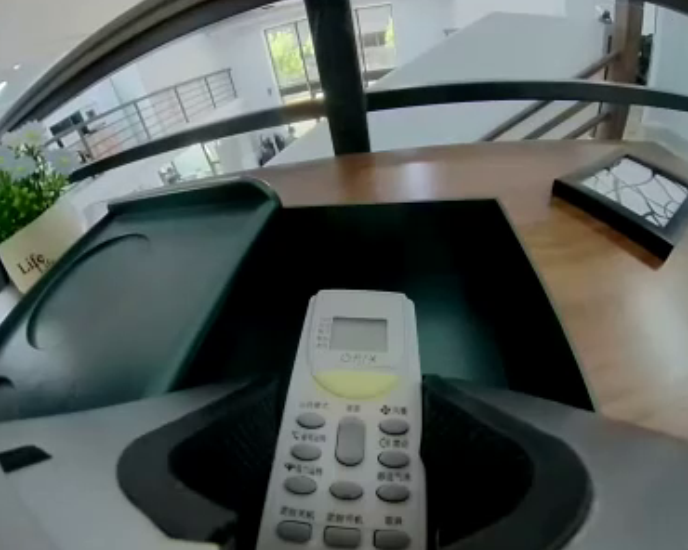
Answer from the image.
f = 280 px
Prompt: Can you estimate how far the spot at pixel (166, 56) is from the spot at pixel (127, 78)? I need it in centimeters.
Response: 94.1 cm.

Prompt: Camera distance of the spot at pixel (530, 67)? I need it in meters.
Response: 1.290 m.

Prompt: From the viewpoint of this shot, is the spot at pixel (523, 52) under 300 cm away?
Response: Yes.

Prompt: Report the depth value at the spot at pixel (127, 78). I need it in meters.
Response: 3.937 m.

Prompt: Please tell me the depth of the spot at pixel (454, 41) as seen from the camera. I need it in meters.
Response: 1.273 m.

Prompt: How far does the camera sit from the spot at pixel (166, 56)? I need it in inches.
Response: 166.2 in.

